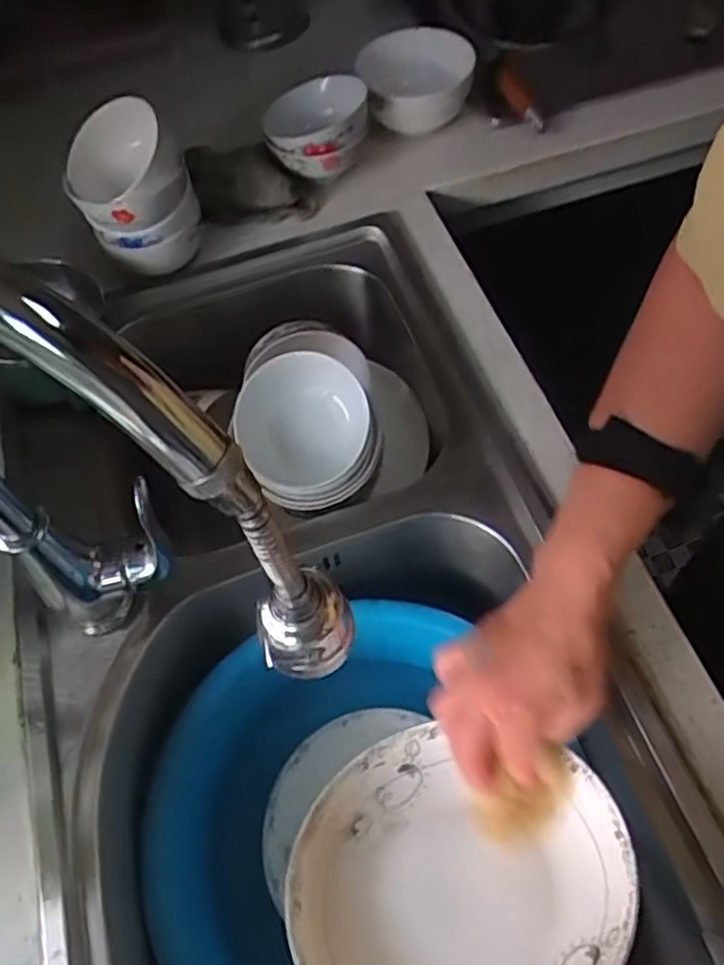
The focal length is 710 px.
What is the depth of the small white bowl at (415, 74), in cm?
81.8
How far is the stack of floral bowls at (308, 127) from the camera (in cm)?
77.3
